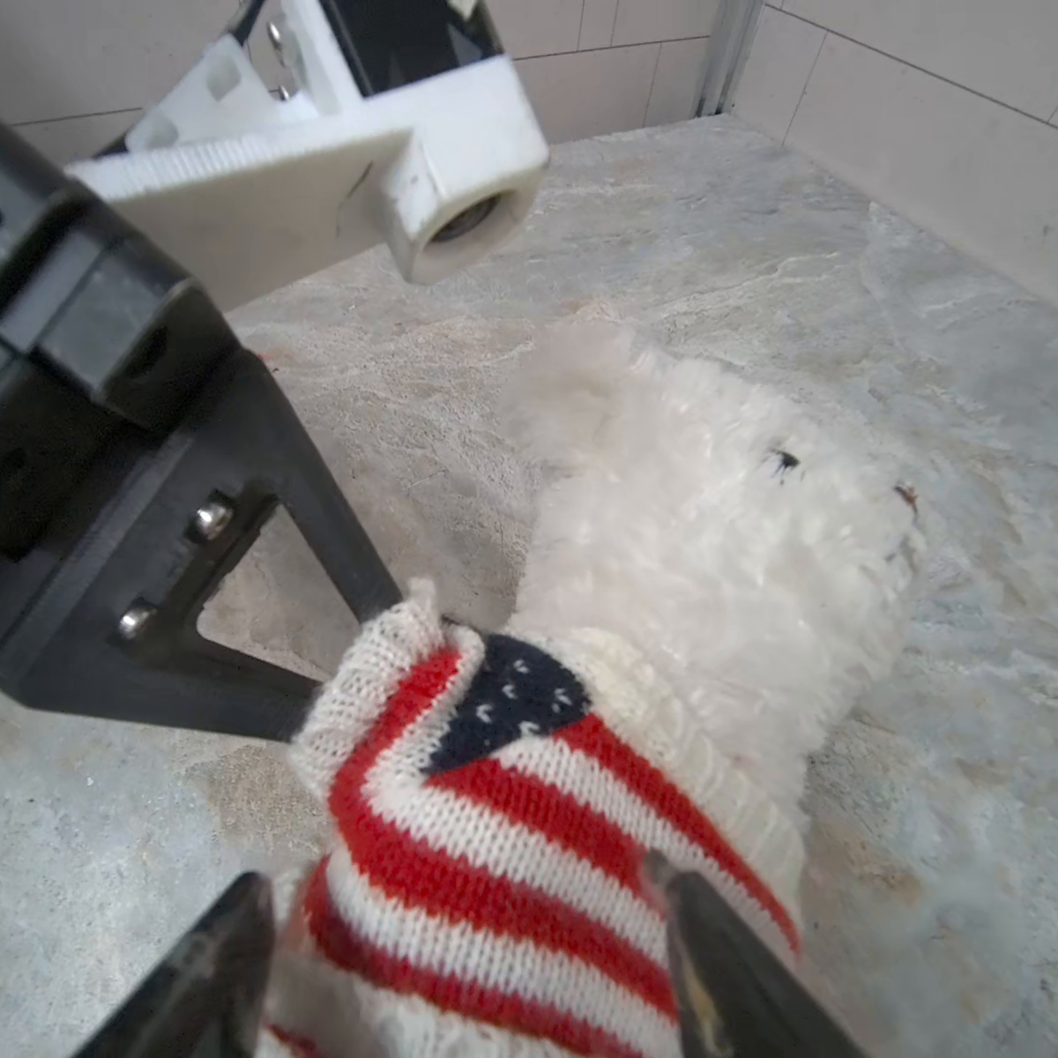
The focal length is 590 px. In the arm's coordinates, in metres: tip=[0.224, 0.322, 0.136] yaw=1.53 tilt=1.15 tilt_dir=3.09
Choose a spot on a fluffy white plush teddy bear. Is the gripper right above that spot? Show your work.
Fluffy white plush teddy bear: pixel (589, 736)
Where the gripper would land: (448, 910)
Error right in the image ≈ 0.026 m
Error up in the image ≈ 0.025 m
Image right, in the arm's axes = (cos(yaw), sin(yaw)) = (cos(1.53), sin(1.53)) = (0.041, 0.999)
Image up, in the arm's axes = (-sin(yaw), cos(yaw)) = (-0.999, 0.041)
Move = error right * image right + error up * image up = 0.026 * (0.041, 0.999) + 0.025 * (-0.999, 0.041) = (-0.024, 0.027) m
New position = tip + move = (0.224, 0.322) + (-0.024, 0.027) = (0.200, 0.349) m
Distance to move = sqrt((-0.024)^2 + 0.027^2) = 0.036 m
Lined up (within 0.02 m)? 0.036 >= 0.02, so no
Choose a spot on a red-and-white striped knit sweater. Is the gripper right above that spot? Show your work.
Red-and-white striped knit sweater: pixel (501, 762)
Where the gripper would land: (448, 910)
Error right in the image ≈ 0.009 m
Error up in the image ≈ 0.019 m
Image right, in the arm's axes = (cos(yaw), sin(yaw)) = (cos(1.53), sin(1.53)) = (0.041, 0.999)
Image up, in the arm's axes = (-sin(yaw), cos(yaw)) = (-0.999, 0.041)
Move = error right * image right + error up * image up = 0.009 * (0.041, 0.999) + 0.019 * (-0.999, 0.041) = (-0.019, 0.010) m
New position = tip + move = (0.224, 0.322) + (-0.019, 0.010) = (0.205, 0.332) m
Distance to move = sqrt((-0.019)^2 + 0.010^2) = 0.021 m
Lined up (within 0.02 m)? 0.021 >= 0.02, so no
